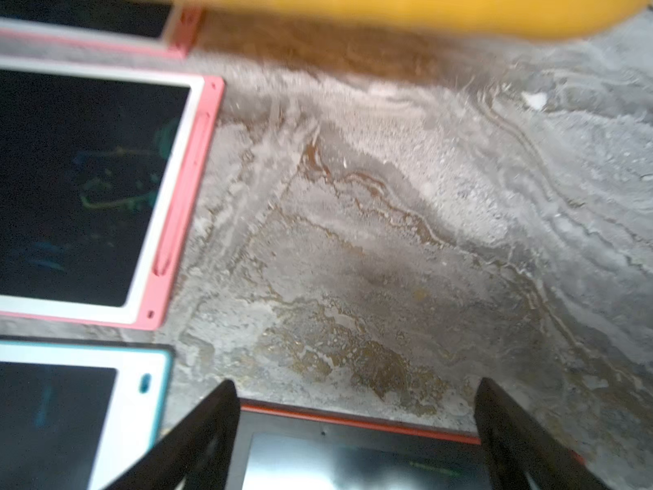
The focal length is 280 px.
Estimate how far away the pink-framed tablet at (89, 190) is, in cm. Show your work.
Real span ≈ 20.0 cm
Edges: (77, 322), (101, 66)
Span in the image = √((101 - 77)² + (322 - 66)²) = 257 px
Depth = focal length × real span / span in the image = 280 × 20.0 / 257 = 21.8 cm
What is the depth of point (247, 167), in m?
0.216
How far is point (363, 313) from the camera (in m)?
0.186
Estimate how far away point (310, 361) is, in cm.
17.8
